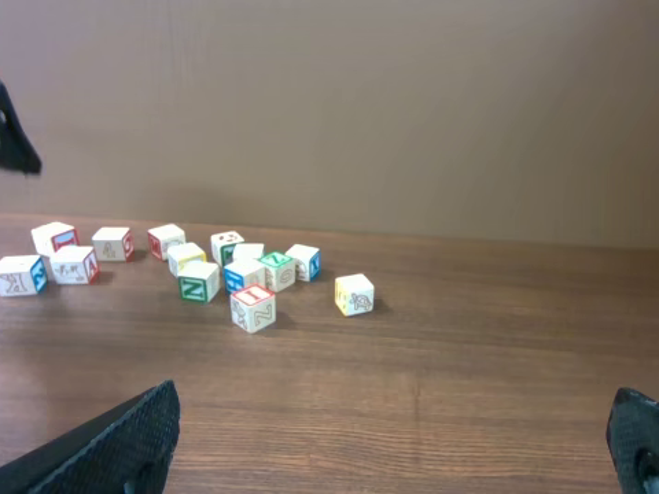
<question>Let me know the depth of the pale cube at (18,272).</question>
<answer>Around 420 mm.</answer>
<question>Say the depth of the football cube at (253,301).</question>
<answer>It's roughly 404 mm from the lens.</answer>
<question>Quick check: width of the football cube at (253,301)?</question>
<answer>Just about 39 mm.</answer>
